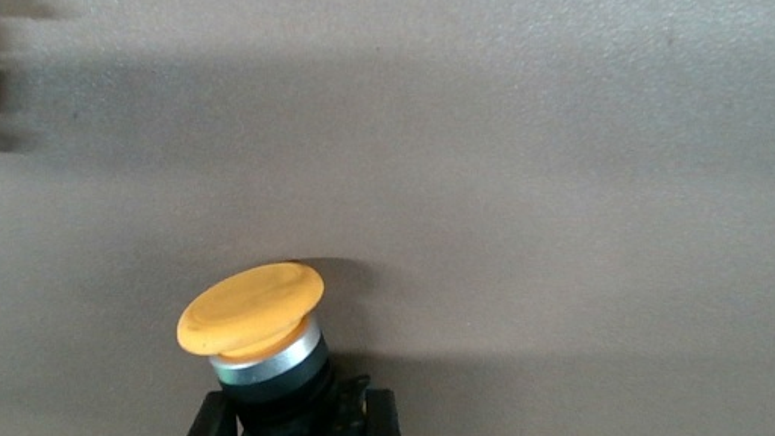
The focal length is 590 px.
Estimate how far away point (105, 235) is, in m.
0.170
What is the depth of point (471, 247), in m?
0.158
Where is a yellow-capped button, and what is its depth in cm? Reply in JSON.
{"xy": [248, 315], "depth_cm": 14.0}
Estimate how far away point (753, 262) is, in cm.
15.0
